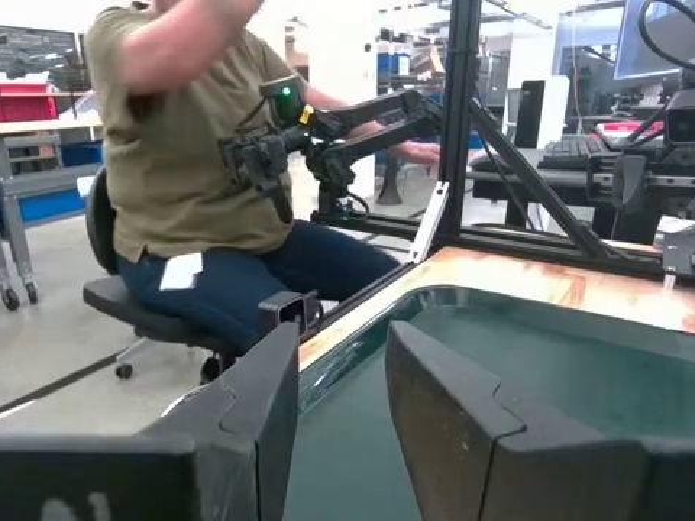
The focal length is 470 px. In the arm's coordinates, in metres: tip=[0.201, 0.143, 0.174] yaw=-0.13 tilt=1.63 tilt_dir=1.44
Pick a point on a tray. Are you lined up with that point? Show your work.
Tray: pixel (340, 420)
Where the gripper would land, going straight down: below the picture
Offset right in the picture ≈ 0.019 m
Offset up in the picture ≈ 0.230 m
Picture right, in the arm's axes = (cos(yaw), sin(yaw)) = (cos(-0.13), sin(-0.13)) = (0.992, -0.130)
Picture up, in the arm's axes = (-sin(yaw), cos(yaw)) = (0.130, 0.992)
Move = offset right * picture right + offset up * picture up = 0.019 * (0.992, -0.130) + 0.230 * (0.130, 0.992) = (0.049, 0.226) m
Goal = tip + move = (0.201, 0.143) + (0.049, 0.226) = (0.250, 0.369) m
Distance to move = sqrt(0.049^2 + 0.226^2) = 0.231 m
Lined up (within 0.02 m)? 0.231 >= 0.02, so no
